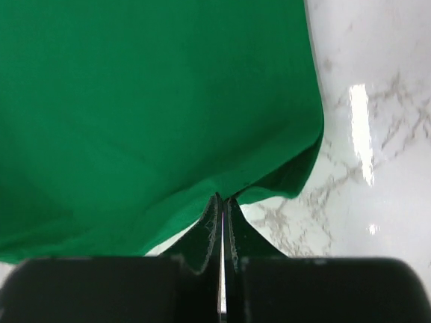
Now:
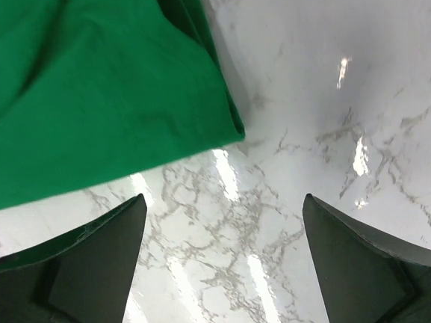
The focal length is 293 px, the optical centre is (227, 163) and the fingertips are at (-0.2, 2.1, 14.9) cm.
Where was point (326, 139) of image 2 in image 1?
[377, 98]
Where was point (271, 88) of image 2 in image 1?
[338, 56]
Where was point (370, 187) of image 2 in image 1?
[408, 139]
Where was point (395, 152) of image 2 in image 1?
[430, 111]
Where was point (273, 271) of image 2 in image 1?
[316, 213]
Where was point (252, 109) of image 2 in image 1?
[322, 71]
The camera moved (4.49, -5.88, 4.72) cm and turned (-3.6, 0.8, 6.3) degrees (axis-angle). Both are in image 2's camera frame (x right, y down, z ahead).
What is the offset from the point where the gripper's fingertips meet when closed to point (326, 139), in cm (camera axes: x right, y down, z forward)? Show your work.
In image 1: (377, 98)
Lens distortion: small
With the camera's turn undone = (377, 98) rotated by (3.6, -0.8, -6.3) degrees = (365, 63)
Parallax in y = 63 - 139 = -76 px
Pixels from centre = 63 - 163 = -100 px
Depth = (focal length · move down - pixels from centre · move ahead) / parallax = (293 · (-5.88) - (-100) · 4.72) / (-76) = (-1722.84 - (-472)) / (-76) = -1250.84 / (-76) = 16.5 cm
Right of the camera = (x - centre x) · depth / focal length = (326 - 227) · 16.5 / 293 = 5.6 cm
Down from the camera = (y - centre y) · depth / focal length = (139 - 163) · 16.5 / 293 = -1.4 cm
From the fingertips = (right, down, depth) - fingertips = (5.6, -1.4, 16.5) - (-0.2, 2.1, 14.9) = (5.8, -3.5, 1.6) cm
Would the fingertips close on that exact spot? no
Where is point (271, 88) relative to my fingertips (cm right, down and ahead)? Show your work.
In image 1: (338, 56)
Lens distortion: small
With the camera's turn undone = (338, 56) rotated by (3.6, -0.8, -6.3) degrees = (323, 24)
Parallax in y = 24 - 88 = -64 px
Pixels from centre = 24 - 163 = -139 px
Depth = (focal length · move down - pixels from centre · move ahead) / parallax = (293 · (-5.88) - (-139) · 4.72) / (-64) = (-1722.84 - (-656.08)) / (-64) = -1066.76 / (-64) = 16.7 cm
Right of the camera = (x - centre x) · depth / focal length = (271 - 227) · 16.7 / 293 = 2.5 cm
Down from the camera = (y - centre y) · depth / focal length = (88 - 163) · 16.7 / 293 = -4.3 cm
From the fingertips = (right, down, depth) - fingertips = (2.5, -4.3, 16.7) - (-0.2, 2.1, 14.9) = (2.7, -6.4, 1.8) cm
Would the fingertips close on that exact spot? no
